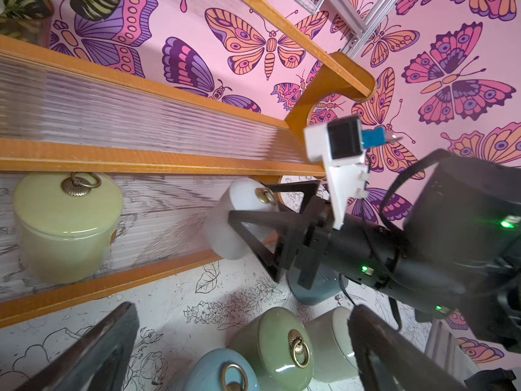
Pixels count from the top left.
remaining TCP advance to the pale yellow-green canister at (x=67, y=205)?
9.5 centimeters
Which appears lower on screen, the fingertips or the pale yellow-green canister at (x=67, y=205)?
the fingertips
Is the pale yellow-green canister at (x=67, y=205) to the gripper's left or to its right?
left
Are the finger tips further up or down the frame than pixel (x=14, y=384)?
up
